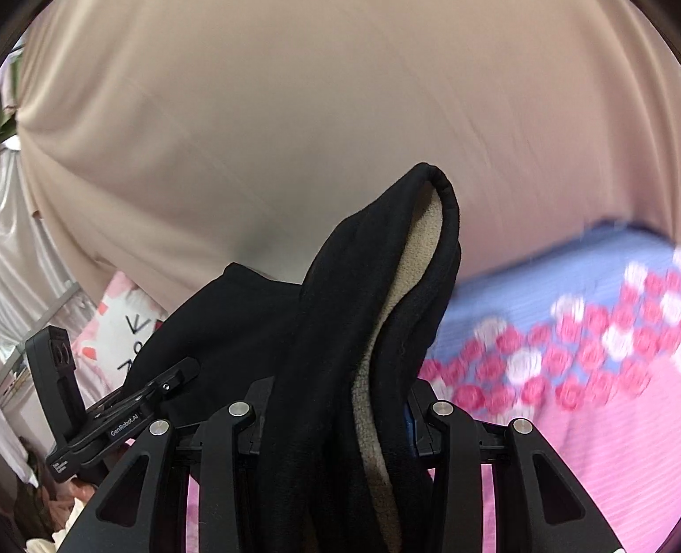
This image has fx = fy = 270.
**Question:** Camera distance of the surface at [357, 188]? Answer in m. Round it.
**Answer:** 0.22 m

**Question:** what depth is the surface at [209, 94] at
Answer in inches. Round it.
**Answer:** 7 in

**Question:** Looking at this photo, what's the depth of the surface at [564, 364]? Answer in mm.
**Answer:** 175 mm

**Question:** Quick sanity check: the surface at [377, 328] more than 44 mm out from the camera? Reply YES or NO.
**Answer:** YES

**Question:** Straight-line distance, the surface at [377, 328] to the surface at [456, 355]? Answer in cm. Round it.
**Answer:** 22 cm

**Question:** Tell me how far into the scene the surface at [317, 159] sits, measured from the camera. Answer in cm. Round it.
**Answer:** 21 cm

